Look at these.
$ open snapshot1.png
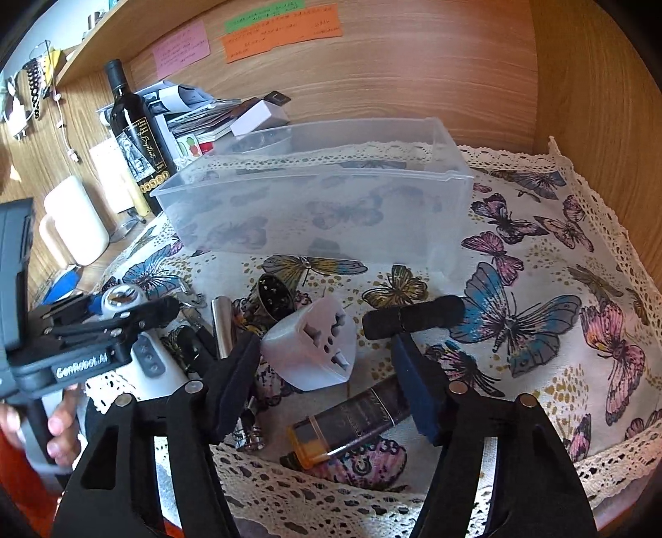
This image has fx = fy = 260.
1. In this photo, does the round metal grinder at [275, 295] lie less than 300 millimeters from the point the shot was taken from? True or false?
True.
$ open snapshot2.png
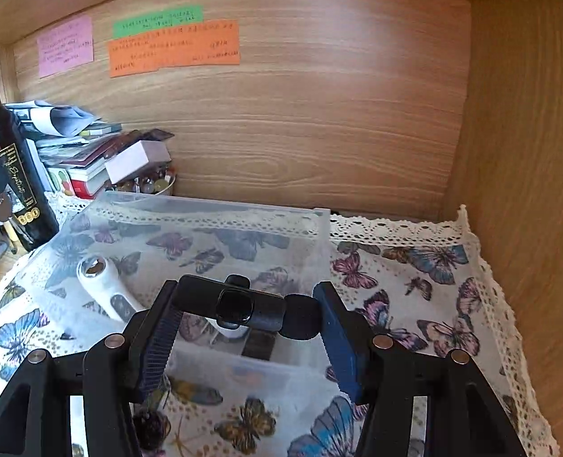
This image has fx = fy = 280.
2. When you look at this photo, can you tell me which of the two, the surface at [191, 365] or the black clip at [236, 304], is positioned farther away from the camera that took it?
surface at [191, 365]
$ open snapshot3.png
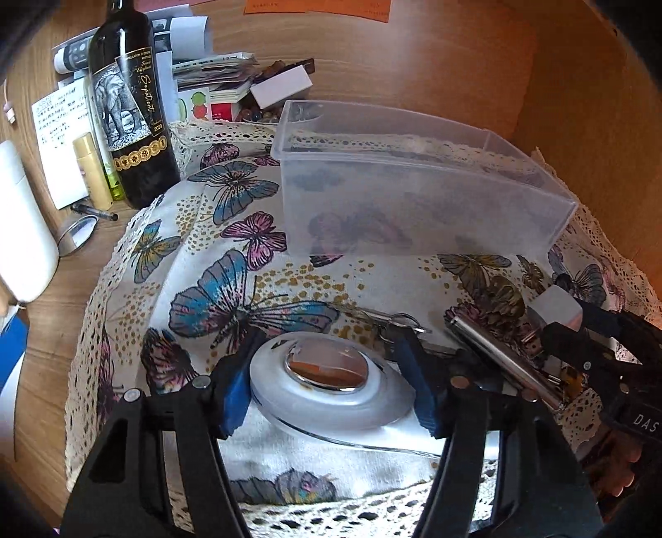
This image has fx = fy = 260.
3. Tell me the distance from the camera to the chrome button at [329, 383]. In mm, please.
84
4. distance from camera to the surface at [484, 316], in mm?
136
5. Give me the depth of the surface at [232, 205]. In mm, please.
199
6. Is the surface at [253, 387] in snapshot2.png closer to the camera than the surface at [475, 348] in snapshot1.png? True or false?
False.
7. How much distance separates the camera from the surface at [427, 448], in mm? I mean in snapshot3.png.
82
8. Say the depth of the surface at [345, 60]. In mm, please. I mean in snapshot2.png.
297
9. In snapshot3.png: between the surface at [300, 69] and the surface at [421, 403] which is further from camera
surface at [300, 69]
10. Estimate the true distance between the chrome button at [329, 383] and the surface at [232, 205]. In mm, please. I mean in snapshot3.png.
169
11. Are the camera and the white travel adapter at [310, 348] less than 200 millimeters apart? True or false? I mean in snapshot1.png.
True.
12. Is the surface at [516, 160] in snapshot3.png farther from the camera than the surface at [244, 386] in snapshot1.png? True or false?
True.
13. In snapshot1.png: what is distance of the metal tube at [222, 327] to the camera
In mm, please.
146
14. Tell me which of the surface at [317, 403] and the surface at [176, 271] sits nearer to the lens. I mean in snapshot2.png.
surface at [317, 403]
